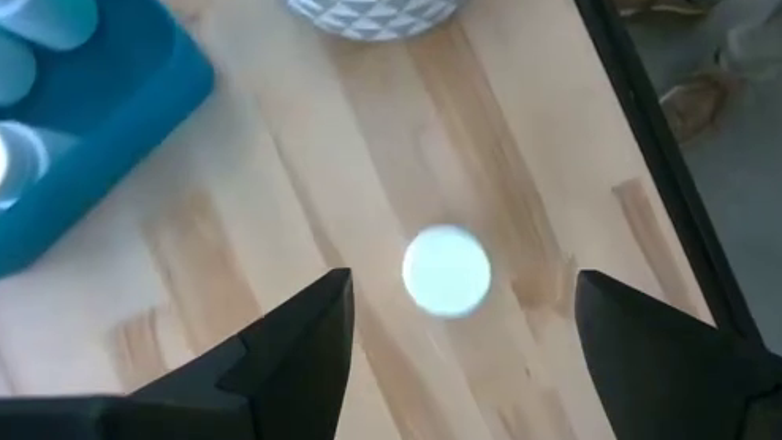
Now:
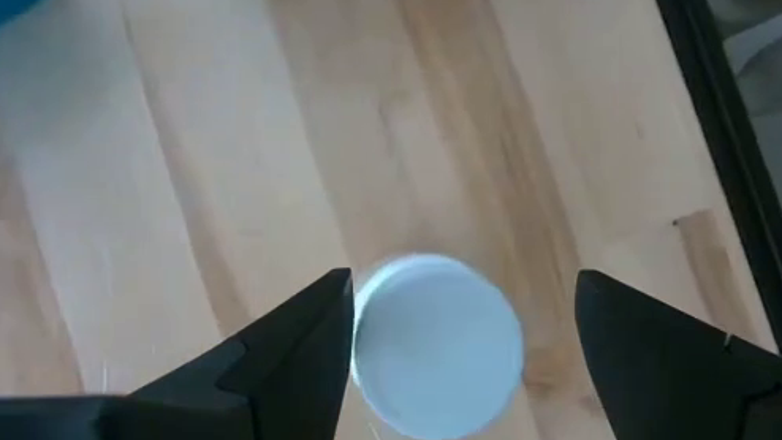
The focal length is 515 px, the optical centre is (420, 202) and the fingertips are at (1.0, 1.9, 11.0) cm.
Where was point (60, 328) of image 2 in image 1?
[246, 285]
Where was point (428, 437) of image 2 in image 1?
[448, 311]
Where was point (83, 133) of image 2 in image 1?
[243, 171]
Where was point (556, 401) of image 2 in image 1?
[540, 309]
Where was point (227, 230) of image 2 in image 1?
[330, 221]
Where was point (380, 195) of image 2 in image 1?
[418, 190]
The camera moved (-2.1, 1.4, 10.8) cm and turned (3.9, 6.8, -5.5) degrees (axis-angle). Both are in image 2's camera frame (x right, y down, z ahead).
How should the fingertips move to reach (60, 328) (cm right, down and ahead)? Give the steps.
Match in image 1: (246, 285)
Lens distortion: small
With the camera's turn undone = (246, 285) rotated by (-3.9, -6.8, 5.5) degrees = (162, 305)
Parallax in x = 162 - 60 = 102 px
Pixels from centre = 162 - 420 = -258 px
Depth = (focal length * move right - pixels from centre * move ahead) / parallax = (515 * (-2.1) - (-258) * 10.8) / 102 = (-1081.5 - (-2786.4)) / 102 = 1704.9 / 102 = 16.7 cm
Right of the camera ~ -11.8 cm
Down from the camera ~ 4.2 cm
From the fingertips = (right, down, depth) - fingertips = (-11.8, 4.2, 16.7) - (1.0, 1.9, 11.0) = (-12.8, 2.3, 5.7) cm
Between the fingers? no
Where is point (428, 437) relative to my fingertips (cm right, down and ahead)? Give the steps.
Match in image 1: (448, 311)
Lens distortion: small
With the camera's turn undone = (448, 311) rotated by (-3.9, -6.8, 5.5) degrees = (374, 348)
Parallax in y = 348 - 437 = -89 px
Pixels from centre = 348 - 202 = 146 px
Depth = (focal length * move down - pixels from centre * move ahead) / parallax = (515 * 1.4 - 146 * 10.8) / (-89) = (721 - 1576.8) / (-89) = -855.8 / (-89) = 9.6 cm
Right of the camera = (x - centre x) * depth / focal length = (428 - 420) * 9.6 / 515 = 0.1 cm
Down from the camera = (y - centre y) * depth / focal length = (437 - 202) * 9.6 / 515 = 4.4 cm
From the fingertips = (right, down, depth) - fingertips = (0.1, 4.4, 9.6) - (1.0, 1.9, 11.0) = (-0.9, 2.5, -1.4) cm
Between the fingers? no
